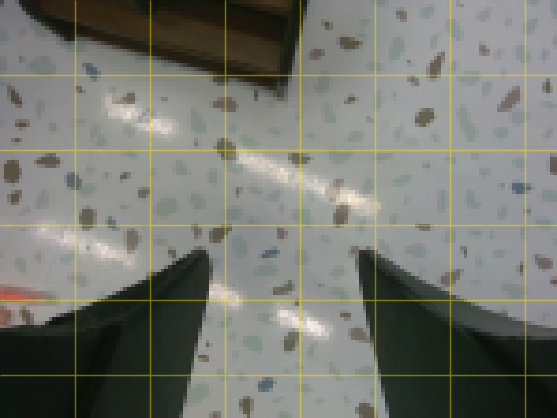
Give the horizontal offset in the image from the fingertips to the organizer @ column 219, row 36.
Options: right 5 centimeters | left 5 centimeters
left 5 centimeters
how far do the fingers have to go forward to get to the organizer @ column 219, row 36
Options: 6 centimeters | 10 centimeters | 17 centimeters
17 centimeters
